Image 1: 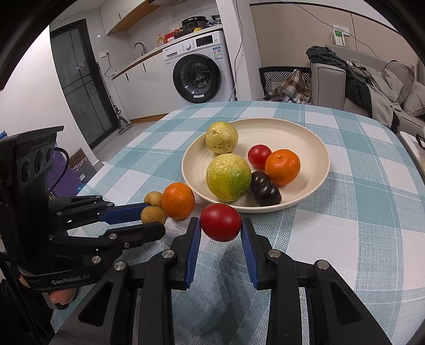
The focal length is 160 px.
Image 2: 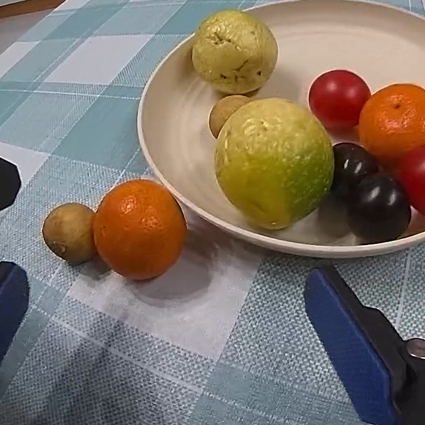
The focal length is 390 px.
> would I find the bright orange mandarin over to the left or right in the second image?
Left.
